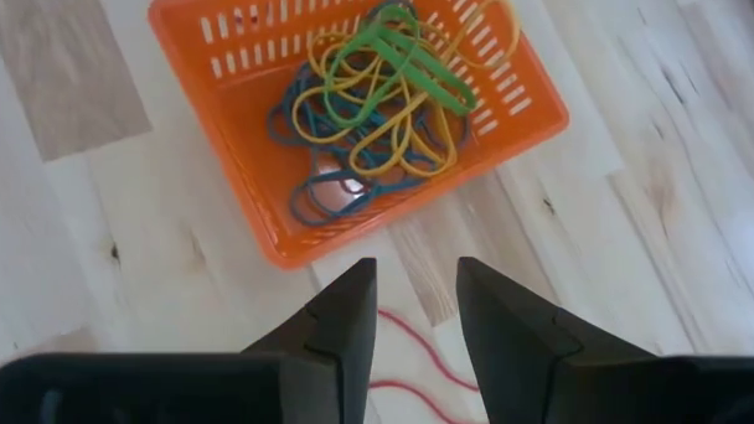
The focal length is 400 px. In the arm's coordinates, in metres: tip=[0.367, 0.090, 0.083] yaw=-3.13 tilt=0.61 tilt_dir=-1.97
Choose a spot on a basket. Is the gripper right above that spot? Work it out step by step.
Basket: at (236, 26)
Going straight down, the gripper lands at: (348, 277)
Offset right in the image ≈ -0.060 m
Offset up in the image ≈ 0.111 m
Image right, in the arm's axes = (cos(yaw), sin(yaw)) = (cos(-3.13), sin(-3.13)) = (-1.000, -0.012)
Image up, in the arm's axes = (-sin(yaw), cos(yaw)) = (0.012, -1.000)
Move = offset right × image right + offset up × image up = -0.060 × (-1.000, -0.012) + 0.111 × (0.012, -1.000) = (0.061, -0.110) m
Goal = tip + move = (0.367, 0.090) + (0.061, -0.110) = (0.428, -0.020) m
Length of the move = √(0.061² + (-0.110)²) = 0.126 m
Lined up (within 0.02 m)? 0.126 ≥ 0.02, so no
